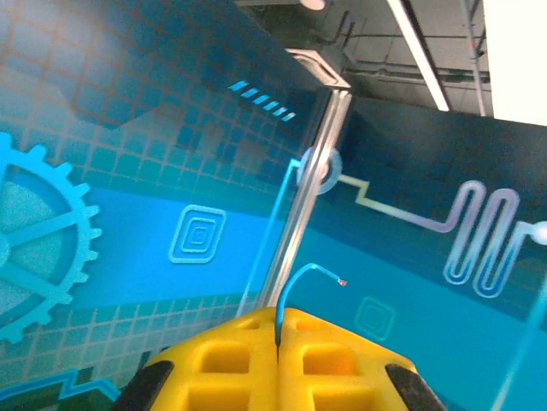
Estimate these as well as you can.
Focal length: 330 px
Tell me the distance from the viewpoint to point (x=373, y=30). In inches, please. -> 138.0 in
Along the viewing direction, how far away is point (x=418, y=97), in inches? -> 131.9 in
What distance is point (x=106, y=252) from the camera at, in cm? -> 50.4 cm
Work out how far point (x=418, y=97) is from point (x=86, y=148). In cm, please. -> 353.1 cm
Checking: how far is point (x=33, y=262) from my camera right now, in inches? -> 17.0 in
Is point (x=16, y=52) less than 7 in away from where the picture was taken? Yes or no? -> No
